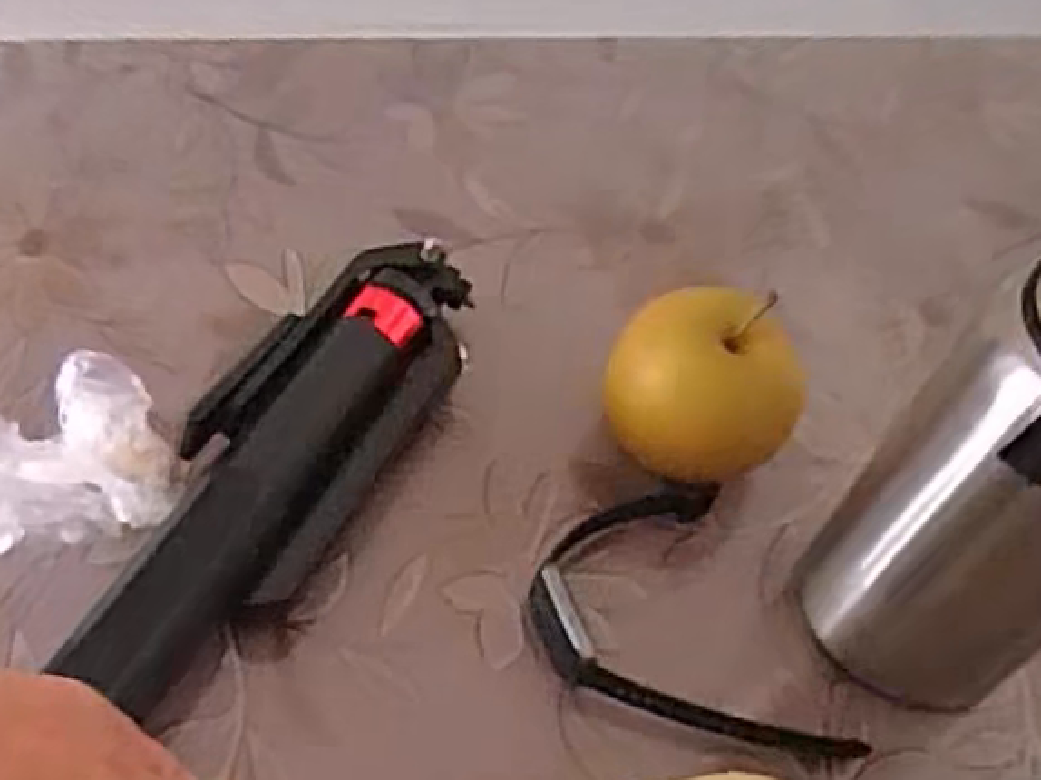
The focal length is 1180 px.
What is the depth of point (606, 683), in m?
0.446
